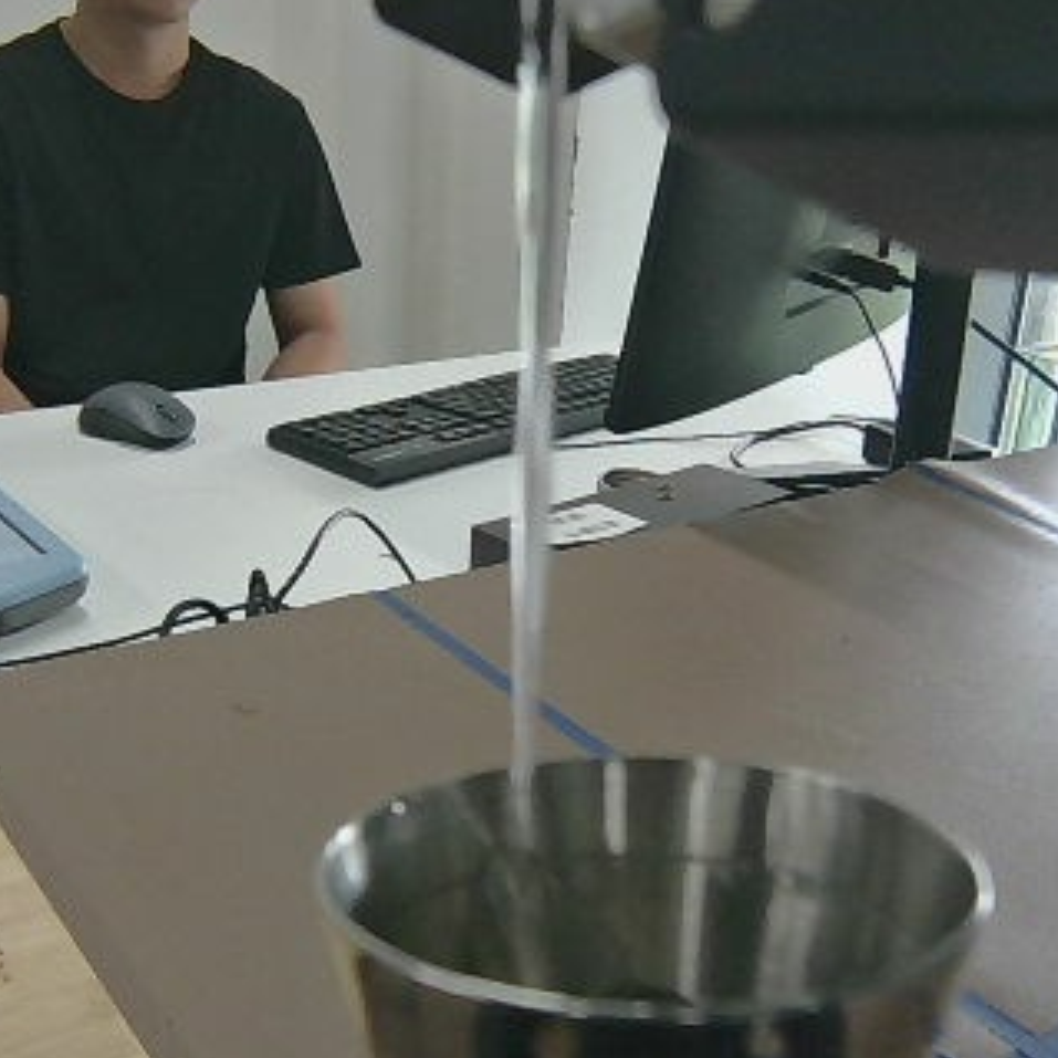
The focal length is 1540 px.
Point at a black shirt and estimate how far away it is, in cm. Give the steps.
Location: (134, 223)
Edges: (7, 341), (235, 65)
Span in pixels = √((235 − 7)² + (341 − 65)²) = 358 px
Actual span ≈ 40.8 cm
Distance from the camera = focal length × actual span / span in pixels = 1540 × 40.8 / 358 = 175.5 cm
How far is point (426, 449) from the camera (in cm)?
125.9
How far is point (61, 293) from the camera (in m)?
1.66
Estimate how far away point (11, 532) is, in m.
1.00
